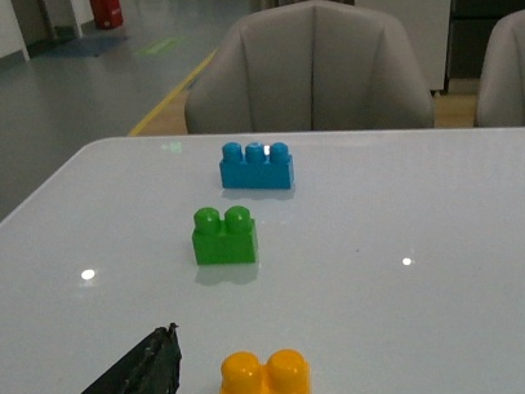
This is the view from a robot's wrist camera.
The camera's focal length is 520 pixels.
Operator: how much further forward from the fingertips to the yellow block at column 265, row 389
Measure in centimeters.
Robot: I'd say 17.0 cm.
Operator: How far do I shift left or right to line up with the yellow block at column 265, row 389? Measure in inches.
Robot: Probably 2.0 in left.
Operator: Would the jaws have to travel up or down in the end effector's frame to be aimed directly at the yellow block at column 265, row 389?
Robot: The gripper should go down.
